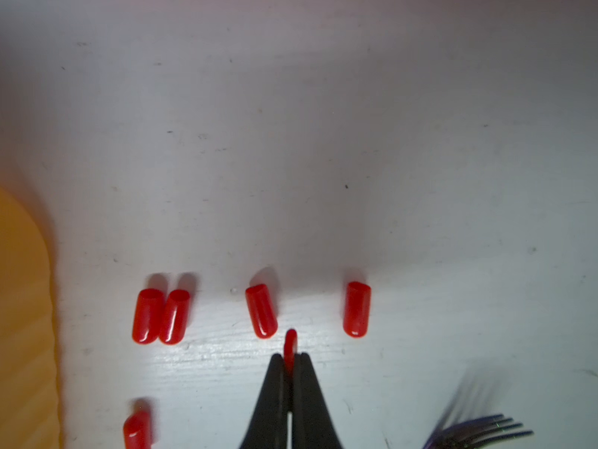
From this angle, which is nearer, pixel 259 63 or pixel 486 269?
pixel 259 63

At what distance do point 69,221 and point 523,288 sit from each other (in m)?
0.23

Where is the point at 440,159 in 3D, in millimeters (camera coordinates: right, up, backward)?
(69, 29, -126)

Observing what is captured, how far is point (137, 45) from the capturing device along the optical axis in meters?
0.11

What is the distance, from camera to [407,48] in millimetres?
118

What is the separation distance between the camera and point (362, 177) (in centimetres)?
12.4

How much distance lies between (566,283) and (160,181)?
0.702 ft

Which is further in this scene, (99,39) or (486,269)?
(486,269)

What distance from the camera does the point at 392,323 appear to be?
0.14m

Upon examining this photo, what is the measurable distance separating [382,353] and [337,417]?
0.04m

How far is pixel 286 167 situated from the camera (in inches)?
4.76

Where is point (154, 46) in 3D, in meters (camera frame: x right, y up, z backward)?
(-0.065, 0.074, -0.109)

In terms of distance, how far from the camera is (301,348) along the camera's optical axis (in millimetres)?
134

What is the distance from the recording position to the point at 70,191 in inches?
4.48

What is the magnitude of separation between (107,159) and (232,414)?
138 mm

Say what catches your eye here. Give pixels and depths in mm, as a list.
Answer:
- table (316, 155): 121 mm

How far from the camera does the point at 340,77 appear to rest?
0.12m
